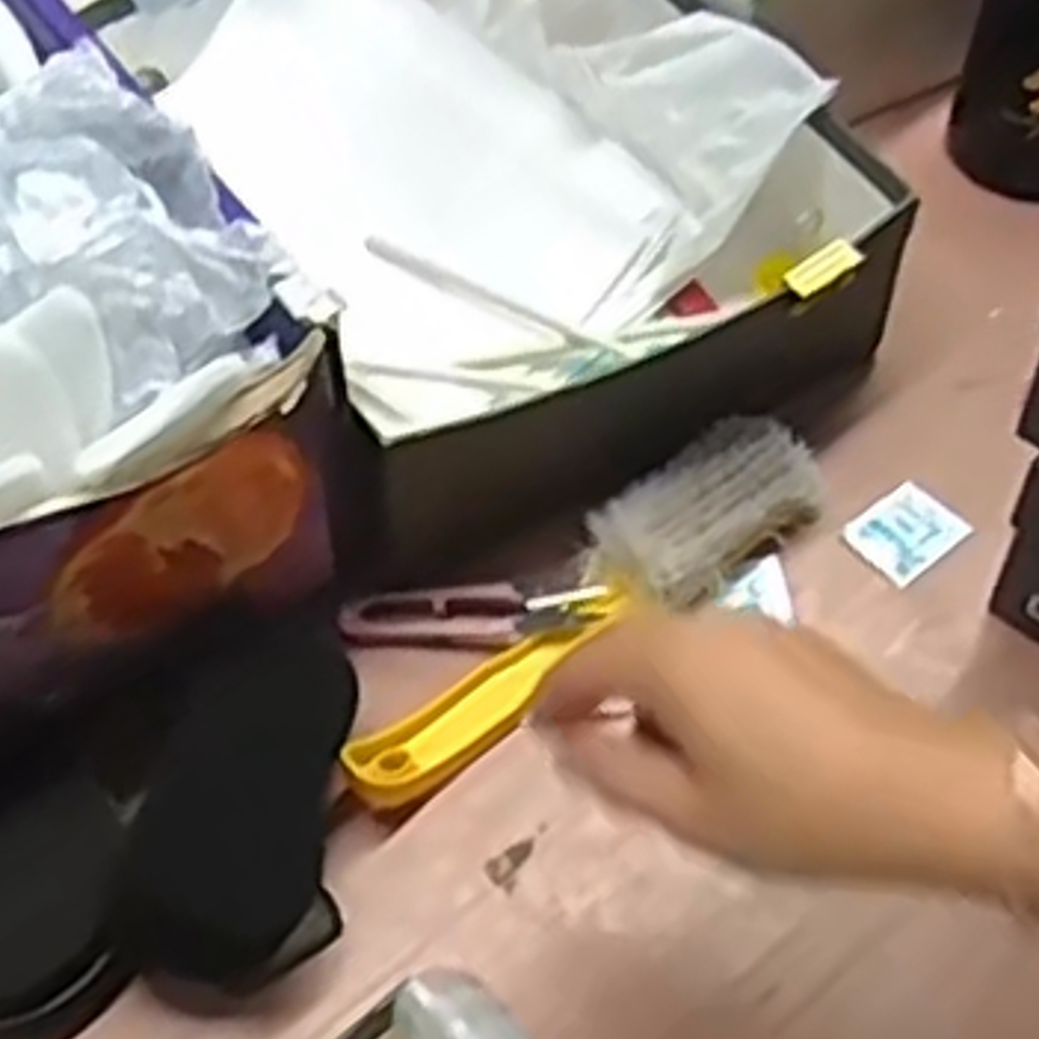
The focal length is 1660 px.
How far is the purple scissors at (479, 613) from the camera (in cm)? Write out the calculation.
Edges: (340, 627), (617, 605)
Real size across the view ≈ 11.0 cm
Size in pixels = √((617 − 340)² + (627 − 605)²) = 278 px
Depth = focal length × real size / size in pixels = 1660 × 11.0 / 278 = 65.7 cm
